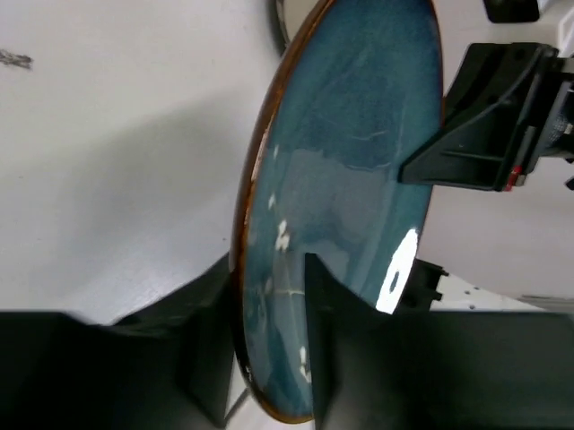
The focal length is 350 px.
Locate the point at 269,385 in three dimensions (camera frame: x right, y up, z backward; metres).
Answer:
(-0.007, -0.064, -0.134)

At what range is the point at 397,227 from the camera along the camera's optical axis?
25.9cm

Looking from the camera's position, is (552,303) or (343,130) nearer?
(343,130)

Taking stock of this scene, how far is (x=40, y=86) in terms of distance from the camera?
0.906 feet

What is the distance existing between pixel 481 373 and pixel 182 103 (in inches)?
15.54

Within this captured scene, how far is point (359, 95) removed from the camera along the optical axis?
0.554ft

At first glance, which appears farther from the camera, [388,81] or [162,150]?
[162,150]

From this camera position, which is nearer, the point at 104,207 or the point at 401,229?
the point at 401,229

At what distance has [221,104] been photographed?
0.420m

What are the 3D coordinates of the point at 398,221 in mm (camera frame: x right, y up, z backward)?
(82, -2, -258)

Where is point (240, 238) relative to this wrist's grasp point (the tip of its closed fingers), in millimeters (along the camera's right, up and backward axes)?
(-8, 10, 43)

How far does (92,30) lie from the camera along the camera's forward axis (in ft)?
1.022

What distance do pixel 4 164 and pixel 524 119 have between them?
0.375 m

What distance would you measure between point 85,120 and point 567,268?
2.671 feet

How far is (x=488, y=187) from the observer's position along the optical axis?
264 mm

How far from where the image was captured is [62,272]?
0.903 feet

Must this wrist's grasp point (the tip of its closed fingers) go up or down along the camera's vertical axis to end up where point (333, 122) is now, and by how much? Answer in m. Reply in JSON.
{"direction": "up", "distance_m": 0.060}

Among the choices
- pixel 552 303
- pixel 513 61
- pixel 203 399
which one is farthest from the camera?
pixel 552 303

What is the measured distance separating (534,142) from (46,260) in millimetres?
373

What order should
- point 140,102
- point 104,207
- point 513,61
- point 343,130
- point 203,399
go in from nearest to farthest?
point 203,399
point 343,130
point 513,61
point 104,207
point 140,102

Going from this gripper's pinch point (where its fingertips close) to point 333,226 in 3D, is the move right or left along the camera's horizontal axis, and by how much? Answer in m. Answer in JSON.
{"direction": "right", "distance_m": 0.030}

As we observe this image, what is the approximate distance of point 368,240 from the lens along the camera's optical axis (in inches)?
9.14

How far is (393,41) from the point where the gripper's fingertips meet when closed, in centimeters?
12.1

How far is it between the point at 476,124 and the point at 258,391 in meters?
0.226

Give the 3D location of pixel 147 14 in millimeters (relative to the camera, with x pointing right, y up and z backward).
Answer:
(-142, 207, -355)

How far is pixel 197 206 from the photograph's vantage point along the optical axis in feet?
1.246

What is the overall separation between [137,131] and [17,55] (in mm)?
102
